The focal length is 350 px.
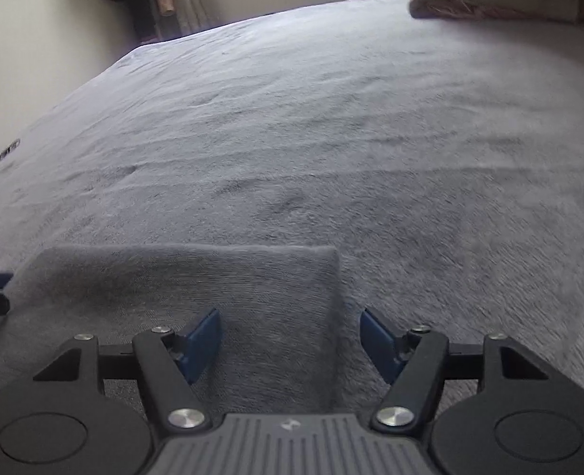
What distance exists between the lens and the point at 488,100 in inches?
12.99

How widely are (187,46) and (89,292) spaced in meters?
1.339

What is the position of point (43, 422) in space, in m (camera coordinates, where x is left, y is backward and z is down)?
(0.044, -0.045, 0.033)

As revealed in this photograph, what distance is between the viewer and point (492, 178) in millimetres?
237

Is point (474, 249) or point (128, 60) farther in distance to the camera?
point (128, 60)

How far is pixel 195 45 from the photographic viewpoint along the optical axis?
3.810 feet

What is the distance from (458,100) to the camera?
342mm

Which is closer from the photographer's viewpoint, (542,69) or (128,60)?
(542,69)

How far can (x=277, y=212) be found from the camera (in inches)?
10.67

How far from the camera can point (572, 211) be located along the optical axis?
189 millimetres

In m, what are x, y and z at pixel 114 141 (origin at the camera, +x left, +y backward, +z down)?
(0.298, -0.526, -0.159)

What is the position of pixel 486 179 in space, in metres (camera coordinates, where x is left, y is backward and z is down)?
(-0.148, -0.238, -0.043)

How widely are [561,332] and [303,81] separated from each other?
0.474m

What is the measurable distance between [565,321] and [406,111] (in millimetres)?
276

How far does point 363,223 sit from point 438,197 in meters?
0.060

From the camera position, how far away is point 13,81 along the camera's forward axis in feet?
4.673

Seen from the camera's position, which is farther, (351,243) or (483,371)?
(351,243)

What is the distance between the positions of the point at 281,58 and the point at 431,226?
1.871ft

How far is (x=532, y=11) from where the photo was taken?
22.78 inches

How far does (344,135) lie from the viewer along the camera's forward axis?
34.1 centimetres

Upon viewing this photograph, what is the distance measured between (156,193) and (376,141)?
227 millimetres

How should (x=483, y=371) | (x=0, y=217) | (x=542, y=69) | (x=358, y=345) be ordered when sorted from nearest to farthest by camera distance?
(x=483, y=371)
(x=358, y=345)
(x=542, y=69)
(x=0, y=217)

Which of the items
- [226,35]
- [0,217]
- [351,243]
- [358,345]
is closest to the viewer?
[358,345]
